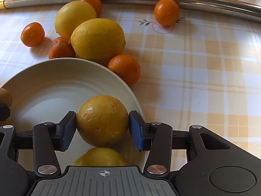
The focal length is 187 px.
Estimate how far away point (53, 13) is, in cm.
32.6
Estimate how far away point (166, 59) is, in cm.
21.8
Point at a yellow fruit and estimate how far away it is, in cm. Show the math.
Position in the image: (102, 120)
Edges: (102, 94), (102, 147)
Size in the image = 147 - 94 = 53 px
Actual size ≈ 3.9 cm
Depth = focal length * actual size / size in the image = 187 * 3.9 / 53 = 13.8 cm
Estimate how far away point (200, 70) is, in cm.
19.7
